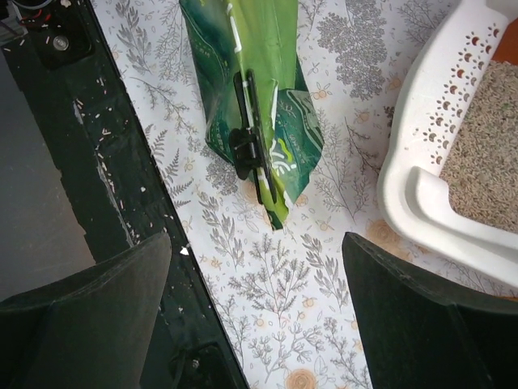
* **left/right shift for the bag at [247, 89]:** 0.007 m to the left
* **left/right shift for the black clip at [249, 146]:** 0.006 m to the left
